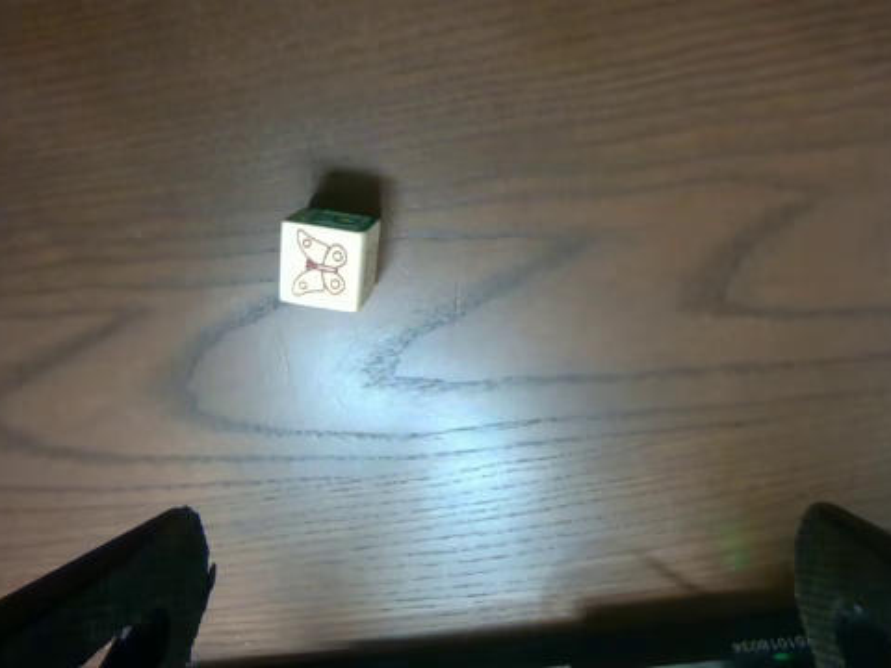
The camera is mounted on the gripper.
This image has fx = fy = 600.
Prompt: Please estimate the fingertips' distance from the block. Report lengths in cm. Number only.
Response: 14.6

